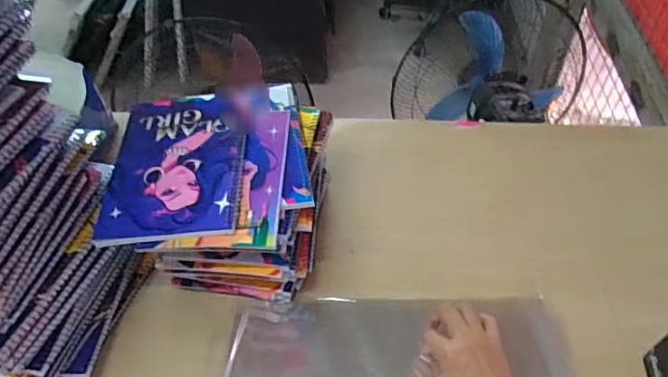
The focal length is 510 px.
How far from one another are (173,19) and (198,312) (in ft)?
7.06

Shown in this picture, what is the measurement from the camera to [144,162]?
1.924 feet

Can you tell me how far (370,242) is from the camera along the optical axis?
709 mm

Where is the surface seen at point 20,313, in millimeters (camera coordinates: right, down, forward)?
(-301, 119, 488)

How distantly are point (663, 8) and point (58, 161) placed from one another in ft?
4.64

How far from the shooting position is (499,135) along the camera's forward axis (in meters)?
0.88

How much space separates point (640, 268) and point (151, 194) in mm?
607

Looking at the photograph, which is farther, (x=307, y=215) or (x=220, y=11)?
(x=220, y=11)

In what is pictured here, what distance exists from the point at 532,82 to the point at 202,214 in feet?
7.18

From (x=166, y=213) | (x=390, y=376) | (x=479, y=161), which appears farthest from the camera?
(x=479, y=161)

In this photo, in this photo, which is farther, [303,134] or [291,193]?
[303,134]

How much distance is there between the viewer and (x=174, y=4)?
2.41m

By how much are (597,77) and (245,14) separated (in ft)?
5.11

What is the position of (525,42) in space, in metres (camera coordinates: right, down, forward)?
(0.948, -0.724, 2.520)

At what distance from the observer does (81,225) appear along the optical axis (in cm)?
55.4

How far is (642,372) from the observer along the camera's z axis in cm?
57.7

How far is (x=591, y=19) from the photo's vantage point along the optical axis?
5.738 feet

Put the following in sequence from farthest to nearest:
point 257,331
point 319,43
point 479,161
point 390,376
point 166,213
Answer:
1. point 319,43
2. point 479,161
3. point 257,331
4. point 390,376
5. point 166,213

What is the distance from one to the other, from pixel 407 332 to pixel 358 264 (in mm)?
112

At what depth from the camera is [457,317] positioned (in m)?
0.53

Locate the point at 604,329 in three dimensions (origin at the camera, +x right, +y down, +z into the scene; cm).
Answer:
(32.9, 17.2, 62.0)

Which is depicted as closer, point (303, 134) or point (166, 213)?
point (166, 213)

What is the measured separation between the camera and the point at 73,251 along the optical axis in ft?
1.77
